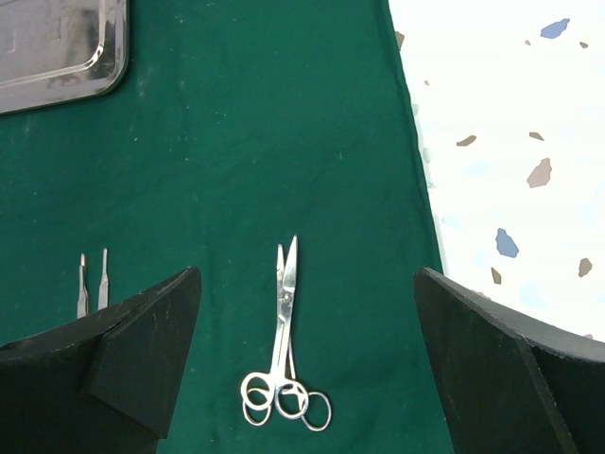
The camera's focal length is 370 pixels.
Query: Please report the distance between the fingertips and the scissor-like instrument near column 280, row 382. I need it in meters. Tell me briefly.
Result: I'd put it at 0.167 m.
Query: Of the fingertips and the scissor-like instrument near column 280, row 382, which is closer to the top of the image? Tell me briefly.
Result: The fingertips are nearer the top of the image than the scissor-like instrument near column 280, row 382.
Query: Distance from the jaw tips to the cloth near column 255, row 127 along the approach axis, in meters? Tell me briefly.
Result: Around 0.182 m to go.
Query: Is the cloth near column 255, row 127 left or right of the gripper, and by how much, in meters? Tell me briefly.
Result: Close to 0.044 m to the left.
